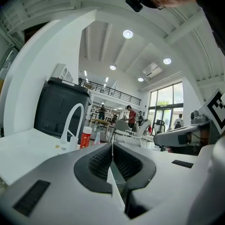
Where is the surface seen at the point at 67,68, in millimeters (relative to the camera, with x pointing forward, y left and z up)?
(1673, 1444, 1423)

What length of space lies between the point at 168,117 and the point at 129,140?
5.158m

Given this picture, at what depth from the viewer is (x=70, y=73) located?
208.6 centimetres

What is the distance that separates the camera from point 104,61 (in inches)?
215.49

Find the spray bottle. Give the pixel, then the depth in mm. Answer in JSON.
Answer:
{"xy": [97, 139], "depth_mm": 434}

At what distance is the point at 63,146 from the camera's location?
0.408 meters

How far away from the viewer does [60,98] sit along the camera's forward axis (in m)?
0.560

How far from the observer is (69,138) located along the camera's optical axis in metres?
0.616

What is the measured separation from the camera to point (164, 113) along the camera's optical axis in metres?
4.783

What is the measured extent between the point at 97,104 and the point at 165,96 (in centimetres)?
626.5

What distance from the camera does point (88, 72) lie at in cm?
541.4

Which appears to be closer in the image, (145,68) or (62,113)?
(62,113)

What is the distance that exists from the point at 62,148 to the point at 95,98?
19.788ft

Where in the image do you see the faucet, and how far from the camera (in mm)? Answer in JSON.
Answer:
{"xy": [64, 133], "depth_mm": 221}

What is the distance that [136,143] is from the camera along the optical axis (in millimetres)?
1101

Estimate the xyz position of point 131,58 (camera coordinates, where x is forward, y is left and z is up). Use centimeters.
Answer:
(436.5, -159.1, 433.5)

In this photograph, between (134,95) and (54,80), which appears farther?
(134,95)

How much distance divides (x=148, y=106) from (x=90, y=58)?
24.410ft

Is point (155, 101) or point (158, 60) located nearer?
point (158, 60)
